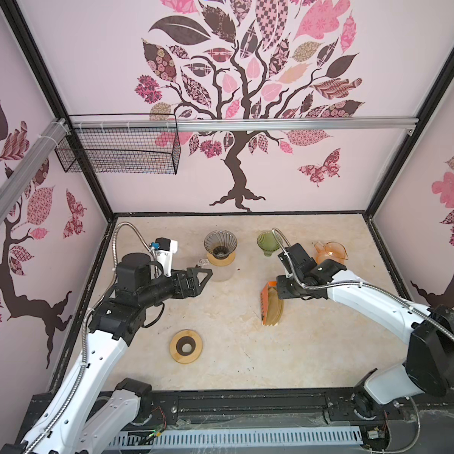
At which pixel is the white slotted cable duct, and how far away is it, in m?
(345, 434), 0.722 m
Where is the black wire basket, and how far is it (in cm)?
(93, 143), 95.9 cm
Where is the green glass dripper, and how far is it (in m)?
(269, 241), 1.068 m
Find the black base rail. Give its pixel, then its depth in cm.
(207, 409), 76.2 cm
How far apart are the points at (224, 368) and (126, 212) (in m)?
0.814
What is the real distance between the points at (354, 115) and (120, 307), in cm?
95.2
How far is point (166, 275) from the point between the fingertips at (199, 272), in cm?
10.8
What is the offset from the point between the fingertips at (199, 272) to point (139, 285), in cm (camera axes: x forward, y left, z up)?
-17.6, 10.1, -0.5
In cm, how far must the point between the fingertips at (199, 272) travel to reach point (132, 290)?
21.9
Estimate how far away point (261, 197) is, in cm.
123.4
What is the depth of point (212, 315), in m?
0.934
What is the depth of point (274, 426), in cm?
73.3
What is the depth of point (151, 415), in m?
0.731
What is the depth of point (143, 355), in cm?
84.7
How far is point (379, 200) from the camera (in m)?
1.193
